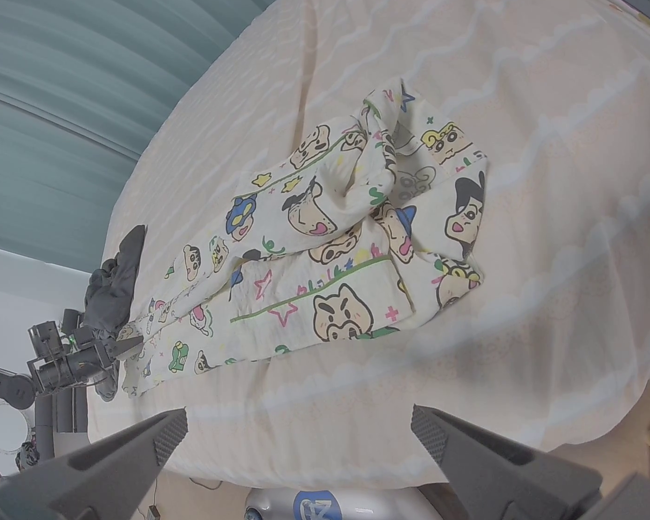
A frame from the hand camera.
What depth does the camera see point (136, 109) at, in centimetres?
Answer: 112.8 centimetres
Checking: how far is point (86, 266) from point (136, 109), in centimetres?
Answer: 178.4 centimetres
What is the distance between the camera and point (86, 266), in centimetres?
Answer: 179.8 centimetres
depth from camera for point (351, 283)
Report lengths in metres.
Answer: 0.150 metres
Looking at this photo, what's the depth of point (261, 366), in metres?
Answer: 0.205 metres
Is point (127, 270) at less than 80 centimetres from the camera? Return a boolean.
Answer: True
